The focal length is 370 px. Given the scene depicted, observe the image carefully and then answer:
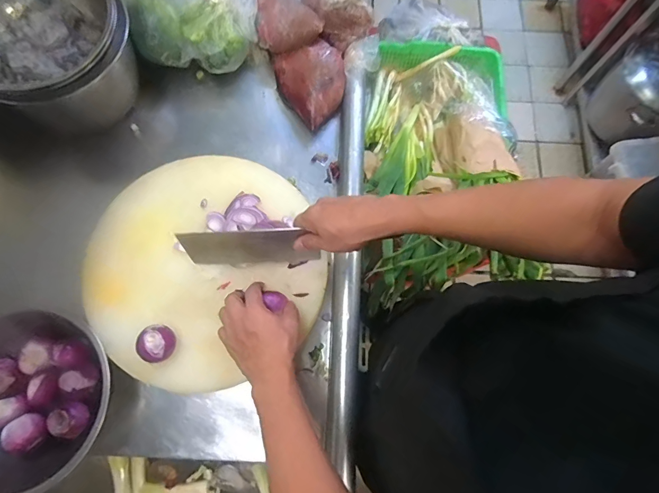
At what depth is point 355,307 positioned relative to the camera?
1.997ft

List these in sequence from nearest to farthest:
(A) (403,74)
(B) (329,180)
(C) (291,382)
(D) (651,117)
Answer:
(C) (291,382) → (B) (329,180) → (A) (403,74) → (D) (651,117)

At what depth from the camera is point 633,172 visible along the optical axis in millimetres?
1256

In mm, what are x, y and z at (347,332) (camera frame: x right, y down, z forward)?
(29, 137, 591)

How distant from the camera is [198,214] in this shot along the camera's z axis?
594 mm

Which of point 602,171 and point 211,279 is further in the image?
point 602,171

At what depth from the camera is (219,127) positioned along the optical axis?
0.737 meters

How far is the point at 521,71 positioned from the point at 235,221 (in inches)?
67.36

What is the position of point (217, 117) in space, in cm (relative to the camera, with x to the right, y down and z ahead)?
(-22.3, -25.7, 74.7)

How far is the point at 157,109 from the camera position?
740 millimetres

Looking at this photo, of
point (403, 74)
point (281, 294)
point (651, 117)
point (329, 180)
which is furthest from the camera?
point (651, 117)

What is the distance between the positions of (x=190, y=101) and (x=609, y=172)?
1.345m

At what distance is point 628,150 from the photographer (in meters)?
1.243

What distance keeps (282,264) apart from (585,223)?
385 millimetres

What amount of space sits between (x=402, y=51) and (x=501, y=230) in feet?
2.479

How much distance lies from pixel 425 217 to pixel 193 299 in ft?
1.200

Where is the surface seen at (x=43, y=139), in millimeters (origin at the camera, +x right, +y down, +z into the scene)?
(-542, -203, 709)

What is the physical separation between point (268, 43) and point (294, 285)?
1.542ft

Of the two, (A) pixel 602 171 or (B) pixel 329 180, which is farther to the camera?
(A) pixel 602 171

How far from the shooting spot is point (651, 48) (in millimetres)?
1257

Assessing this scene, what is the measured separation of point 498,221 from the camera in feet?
1.252

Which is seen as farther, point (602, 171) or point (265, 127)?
point (602, 171)

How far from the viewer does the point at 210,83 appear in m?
0.751
